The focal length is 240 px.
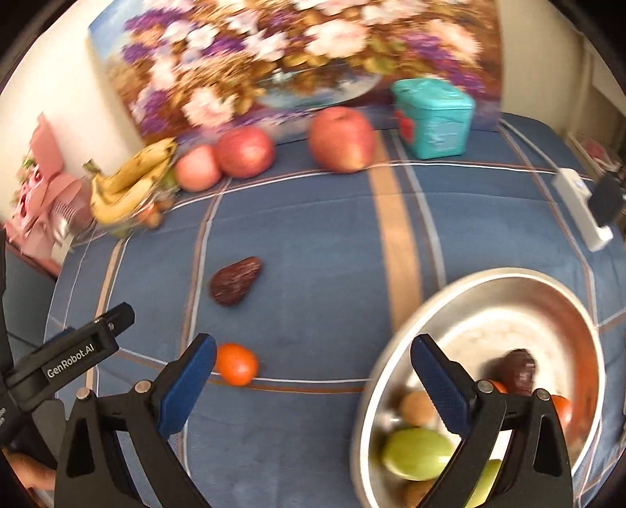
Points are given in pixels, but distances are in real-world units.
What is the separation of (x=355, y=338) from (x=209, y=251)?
0.18 meters

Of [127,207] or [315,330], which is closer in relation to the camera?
[315,330]

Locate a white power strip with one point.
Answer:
(579, 206)

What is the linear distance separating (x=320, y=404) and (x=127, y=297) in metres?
0.29

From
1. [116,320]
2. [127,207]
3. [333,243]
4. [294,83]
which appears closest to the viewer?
[116,320]

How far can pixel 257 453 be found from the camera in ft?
0.50

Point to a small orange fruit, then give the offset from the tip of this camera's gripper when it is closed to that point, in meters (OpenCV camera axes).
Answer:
[236, 363], offset (-0.058, 0.035, 0.036)

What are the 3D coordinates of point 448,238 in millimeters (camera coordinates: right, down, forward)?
(121, -26, 189)

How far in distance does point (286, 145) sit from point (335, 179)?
122 millimetres

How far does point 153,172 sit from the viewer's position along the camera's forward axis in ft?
0.94

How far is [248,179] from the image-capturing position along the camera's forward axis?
300mm

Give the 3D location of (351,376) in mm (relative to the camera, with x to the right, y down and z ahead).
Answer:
(30, 82, 168)

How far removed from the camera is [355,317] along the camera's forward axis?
186 millimetres

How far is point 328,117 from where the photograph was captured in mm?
222

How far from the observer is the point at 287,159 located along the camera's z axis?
0.990 ft

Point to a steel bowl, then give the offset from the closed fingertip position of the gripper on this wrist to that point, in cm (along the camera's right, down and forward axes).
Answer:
(505, 281), offset (14.7, -2.7, 1.2)

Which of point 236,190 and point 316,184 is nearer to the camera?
point 316,184

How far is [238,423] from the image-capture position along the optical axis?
0.17m

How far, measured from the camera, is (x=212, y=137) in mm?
314

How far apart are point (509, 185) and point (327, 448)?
1.089 ft
